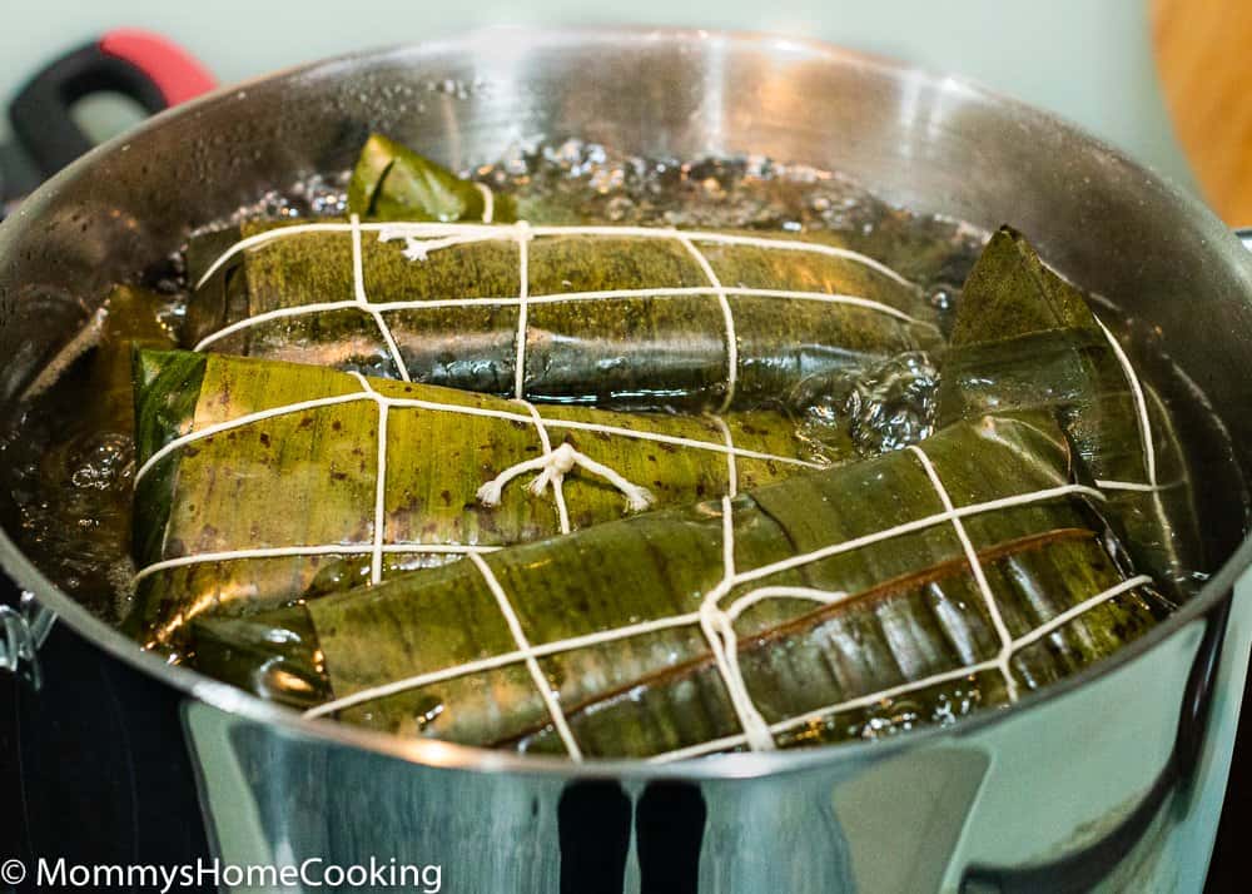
[INFO] the banana leaf wrapped bundle at pixel (734,616) len (millimeters): 170
[INFO] camera-to-banana leaf wrapped bundle at pixel (734,616) distance (millimeters): 331
